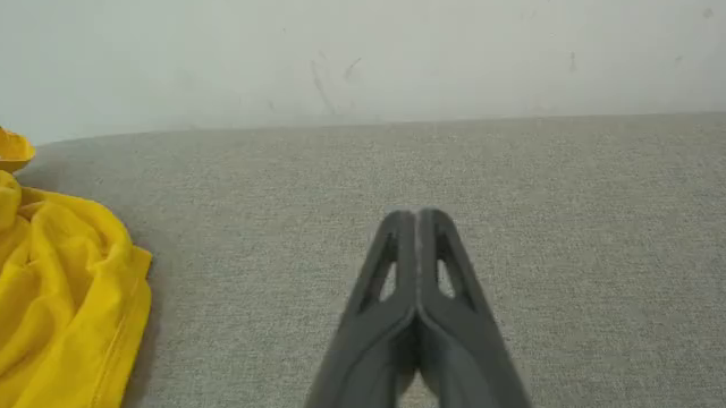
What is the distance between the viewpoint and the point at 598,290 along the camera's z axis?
276 millimetres

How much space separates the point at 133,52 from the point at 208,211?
30.6 cm

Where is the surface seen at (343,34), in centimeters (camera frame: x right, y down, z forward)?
(-2.1, -16.9, 55.9)

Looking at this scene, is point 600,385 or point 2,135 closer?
point 600,385

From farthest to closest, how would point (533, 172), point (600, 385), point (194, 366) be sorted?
point (533, 172)
point (194, 366)
point (600, 385)

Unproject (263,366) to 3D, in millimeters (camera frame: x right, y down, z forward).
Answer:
(-45, 74, 274)

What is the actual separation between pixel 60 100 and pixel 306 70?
0.280 m

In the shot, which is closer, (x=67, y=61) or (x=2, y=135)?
(x=2, y=135)

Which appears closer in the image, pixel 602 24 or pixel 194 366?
pixel 194 366

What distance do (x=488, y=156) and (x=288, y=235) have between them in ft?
0.492

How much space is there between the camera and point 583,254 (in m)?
0.297

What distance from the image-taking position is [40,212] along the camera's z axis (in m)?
0.354

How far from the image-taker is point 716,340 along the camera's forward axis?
245 millimetres

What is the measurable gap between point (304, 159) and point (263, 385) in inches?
7.75

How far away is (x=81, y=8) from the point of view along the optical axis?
0.580m

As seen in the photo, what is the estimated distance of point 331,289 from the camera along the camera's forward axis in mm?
306

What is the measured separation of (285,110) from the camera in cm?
62.6

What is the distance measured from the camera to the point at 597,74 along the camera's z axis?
1.798 feet

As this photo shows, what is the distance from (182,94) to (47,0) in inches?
6.05

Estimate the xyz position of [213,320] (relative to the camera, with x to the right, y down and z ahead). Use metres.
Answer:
(-0.074, 0.058, 0.303)

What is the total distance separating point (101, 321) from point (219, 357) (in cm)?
5.6

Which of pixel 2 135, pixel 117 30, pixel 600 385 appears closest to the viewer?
pixel 600 385

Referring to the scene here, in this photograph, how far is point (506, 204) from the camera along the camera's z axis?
0.343m
